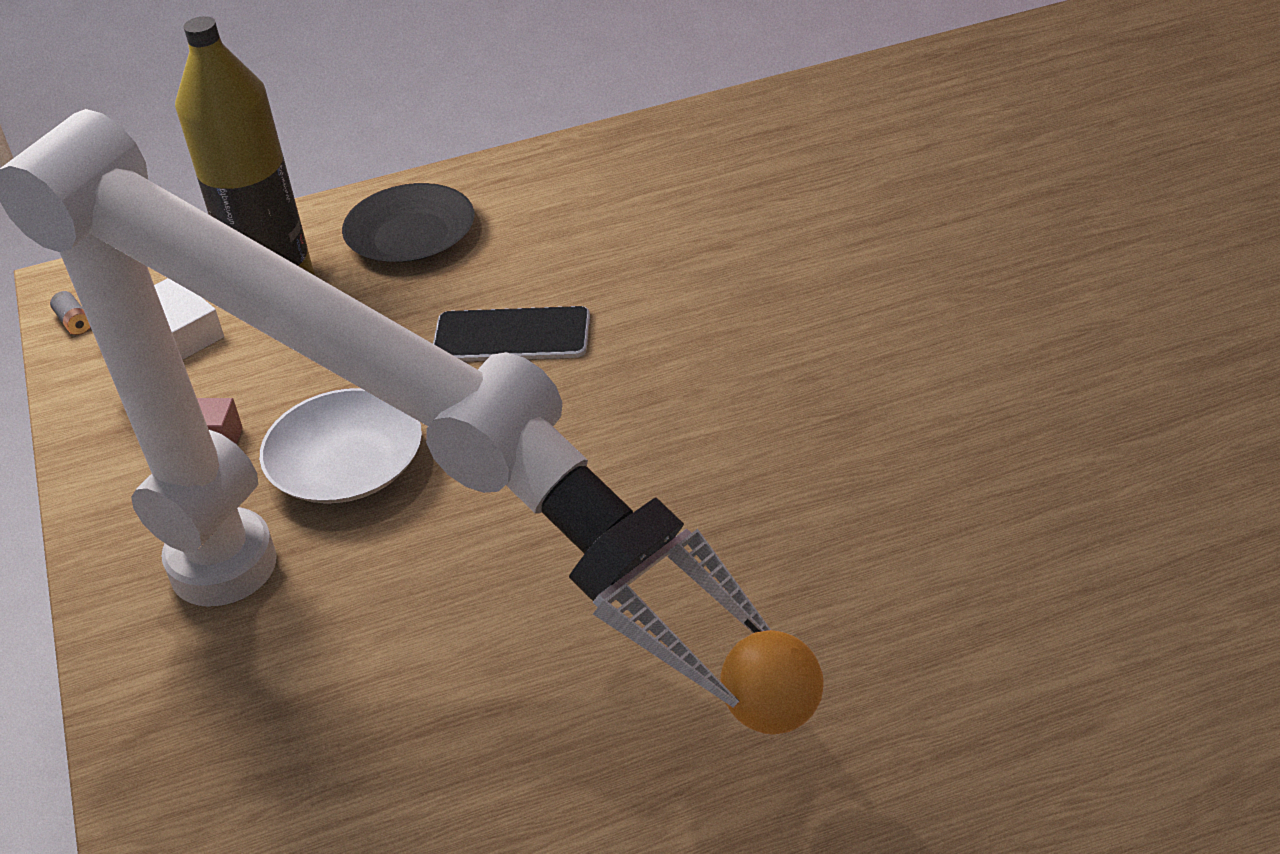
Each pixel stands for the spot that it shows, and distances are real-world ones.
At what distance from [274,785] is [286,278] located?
1.313ft

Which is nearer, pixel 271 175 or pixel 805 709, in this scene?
pixel 805 709

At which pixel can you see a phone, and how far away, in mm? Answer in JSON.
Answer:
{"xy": [514, 332], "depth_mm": 1663}

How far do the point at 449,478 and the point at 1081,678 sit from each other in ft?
1.932

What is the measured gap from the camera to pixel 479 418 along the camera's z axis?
1.180m

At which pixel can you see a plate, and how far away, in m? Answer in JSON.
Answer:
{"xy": [408, 222], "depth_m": 1.826}

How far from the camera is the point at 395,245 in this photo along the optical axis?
179.6 cm

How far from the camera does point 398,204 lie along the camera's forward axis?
1.842 metres

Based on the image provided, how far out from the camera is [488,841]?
123.5cm

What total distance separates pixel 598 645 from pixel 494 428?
0.268 m

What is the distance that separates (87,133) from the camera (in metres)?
1.174

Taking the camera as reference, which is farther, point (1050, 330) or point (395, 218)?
point (395, 218)

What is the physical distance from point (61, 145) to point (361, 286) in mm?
605

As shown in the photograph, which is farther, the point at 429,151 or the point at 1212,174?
the point at 429,151

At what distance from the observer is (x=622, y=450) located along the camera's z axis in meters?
1.536

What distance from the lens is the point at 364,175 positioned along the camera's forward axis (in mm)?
3101

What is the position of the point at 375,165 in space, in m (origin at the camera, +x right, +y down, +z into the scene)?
(-0.500, -0.494, 3.123)

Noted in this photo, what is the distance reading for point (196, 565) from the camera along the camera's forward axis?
4.662 feet

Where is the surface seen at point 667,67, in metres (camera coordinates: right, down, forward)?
(0.055, -0.718, 3.302)
